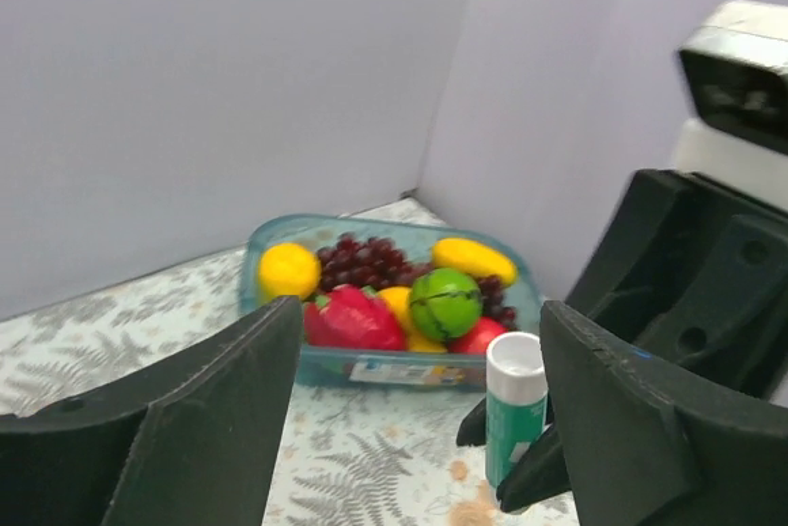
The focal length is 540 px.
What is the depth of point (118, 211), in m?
0.613
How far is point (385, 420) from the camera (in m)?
0.576
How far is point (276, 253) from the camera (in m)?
0.611
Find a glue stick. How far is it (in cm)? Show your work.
Location: (518, 389)
Opposite edges: (487, 411), (545, 411)
Size in pixels = 545 - 487 = 58 px
Actual size ~ 1.8 cm
Distance from the camera = focal length * actual size / size in pixels = 540 * 1.8 / 58 = 16.8 cm
